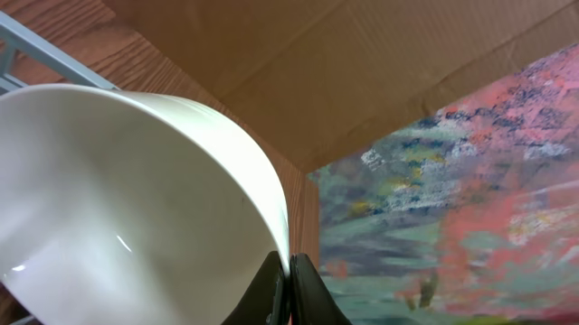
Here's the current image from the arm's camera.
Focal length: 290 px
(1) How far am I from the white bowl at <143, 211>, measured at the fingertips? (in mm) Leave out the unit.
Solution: 82
